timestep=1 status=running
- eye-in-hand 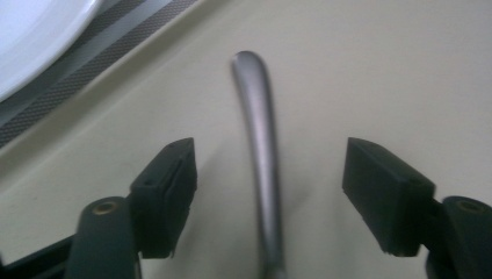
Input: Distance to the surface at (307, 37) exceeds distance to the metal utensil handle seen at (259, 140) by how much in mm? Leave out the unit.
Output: 21
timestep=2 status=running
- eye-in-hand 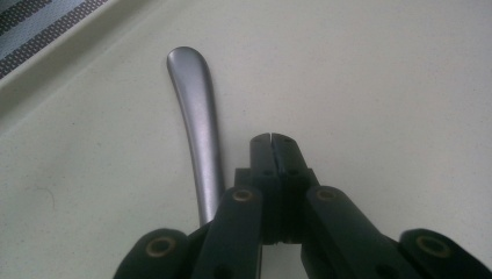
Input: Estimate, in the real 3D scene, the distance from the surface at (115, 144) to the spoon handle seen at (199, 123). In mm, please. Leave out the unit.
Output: 37
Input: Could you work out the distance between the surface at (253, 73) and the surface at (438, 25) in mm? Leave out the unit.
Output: 130
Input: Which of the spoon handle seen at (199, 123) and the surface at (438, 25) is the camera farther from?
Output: surface at (438, 25)
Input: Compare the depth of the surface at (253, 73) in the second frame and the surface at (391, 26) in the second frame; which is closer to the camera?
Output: surface at (253, 73) in the second frame
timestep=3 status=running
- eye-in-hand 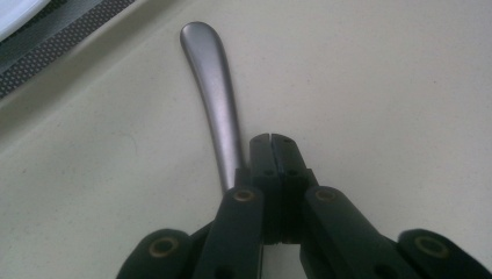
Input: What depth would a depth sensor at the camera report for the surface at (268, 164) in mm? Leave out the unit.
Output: 82
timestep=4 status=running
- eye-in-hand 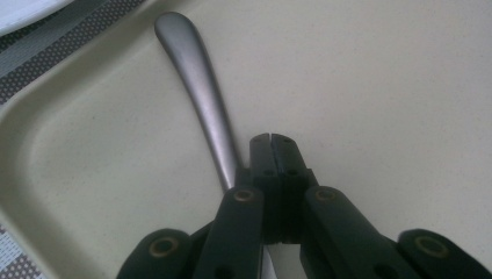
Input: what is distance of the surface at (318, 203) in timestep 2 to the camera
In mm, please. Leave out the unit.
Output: 67
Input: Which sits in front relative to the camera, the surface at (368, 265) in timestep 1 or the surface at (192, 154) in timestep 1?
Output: surface at (192, 154) in timestep 1
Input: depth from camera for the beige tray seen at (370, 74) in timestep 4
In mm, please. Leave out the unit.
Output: 130
